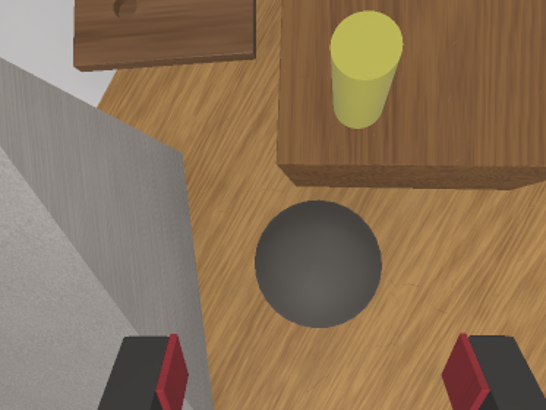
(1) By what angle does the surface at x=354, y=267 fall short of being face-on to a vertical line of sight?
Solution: 35°
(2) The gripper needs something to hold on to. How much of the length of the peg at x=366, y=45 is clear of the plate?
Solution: 4.5 centimeters
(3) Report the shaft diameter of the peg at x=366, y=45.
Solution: 1.8 centimeters
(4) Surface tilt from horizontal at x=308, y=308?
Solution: 37°
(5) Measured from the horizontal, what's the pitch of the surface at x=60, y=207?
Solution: 90°
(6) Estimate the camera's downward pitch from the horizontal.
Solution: 79°
